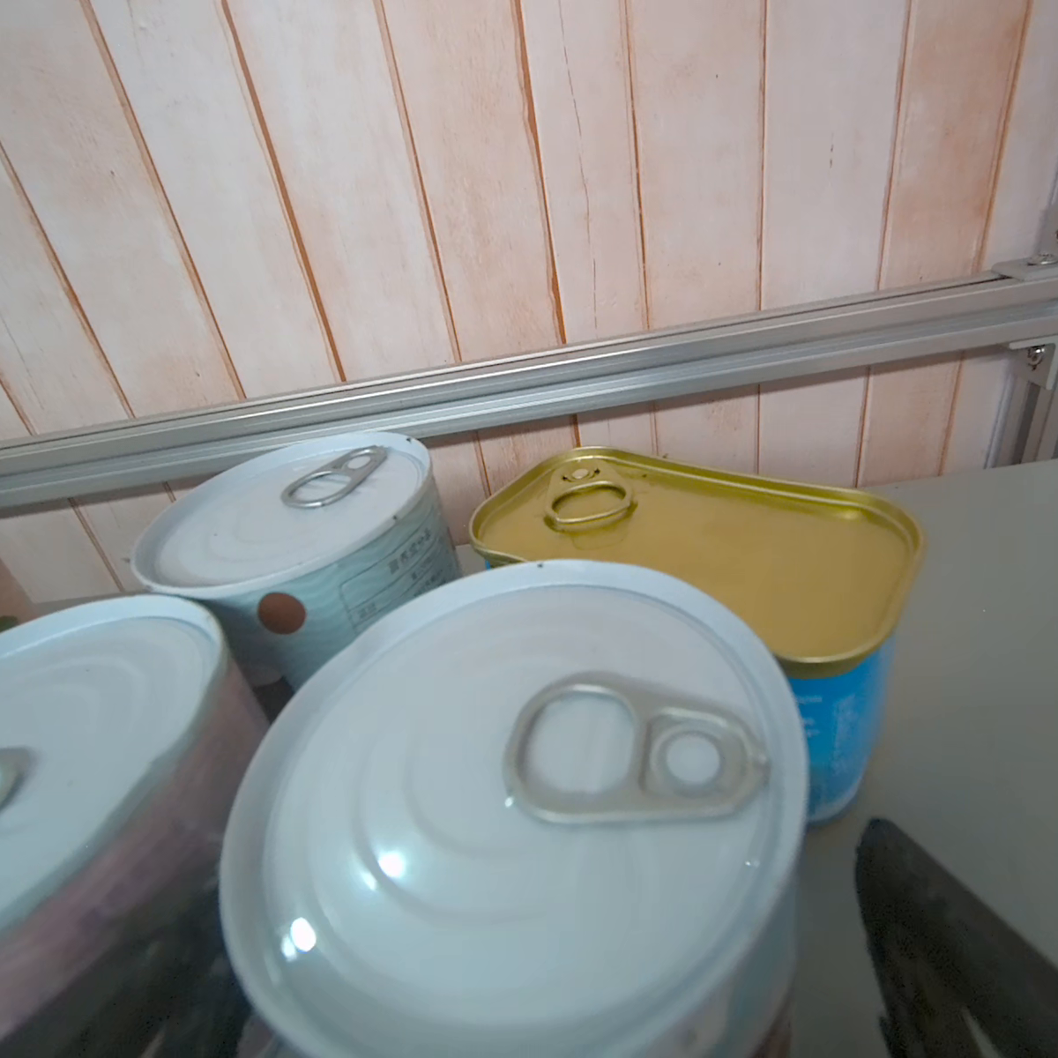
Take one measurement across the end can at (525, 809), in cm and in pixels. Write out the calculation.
True size ≈ 7.0 cm
Edges: (233, 809), (807, 809)
Apparent size = 807 - 233 = 574 px
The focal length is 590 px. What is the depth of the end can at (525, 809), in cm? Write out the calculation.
Distance from the camera = focal length × true size / apparent size = 590 × 7.0 / 574 = 7.2 cm
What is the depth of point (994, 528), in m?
0.195
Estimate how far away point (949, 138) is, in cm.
30.7
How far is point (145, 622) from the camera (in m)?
0.121
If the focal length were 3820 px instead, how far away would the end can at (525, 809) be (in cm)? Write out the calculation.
Distance from the camera = focal length × true size / apparent size = 3820 × 7.0 / 574 = 46.6 cm
